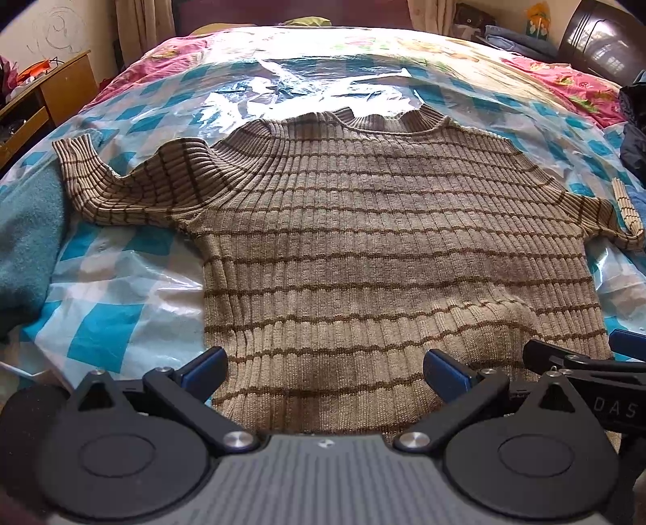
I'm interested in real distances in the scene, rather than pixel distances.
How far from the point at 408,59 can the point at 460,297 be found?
1.901 ft

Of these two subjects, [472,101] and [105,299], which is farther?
[472,101]

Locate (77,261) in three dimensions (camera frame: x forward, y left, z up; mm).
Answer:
(228, 253, 19)

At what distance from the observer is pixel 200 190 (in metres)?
0.25

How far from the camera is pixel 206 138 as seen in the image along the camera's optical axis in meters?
0.32

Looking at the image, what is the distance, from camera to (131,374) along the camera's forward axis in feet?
0.51

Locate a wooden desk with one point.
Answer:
(45,93)

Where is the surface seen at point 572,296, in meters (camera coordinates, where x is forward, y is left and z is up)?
(0.199, -0.219, -0.014)

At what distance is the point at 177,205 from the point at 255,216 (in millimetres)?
76

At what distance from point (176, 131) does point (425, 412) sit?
41.9 centimetres

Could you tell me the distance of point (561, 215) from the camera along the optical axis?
25.2 centimetres

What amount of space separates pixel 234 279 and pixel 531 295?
0.782 feet

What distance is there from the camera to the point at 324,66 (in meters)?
0.47

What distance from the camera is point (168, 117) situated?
35.5 cm

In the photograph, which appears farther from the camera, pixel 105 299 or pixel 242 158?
pixel 242 158

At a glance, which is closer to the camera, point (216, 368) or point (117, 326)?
point (216, 368)

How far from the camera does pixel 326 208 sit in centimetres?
25.9

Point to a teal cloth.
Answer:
[28,242]

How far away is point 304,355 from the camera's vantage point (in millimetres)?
181
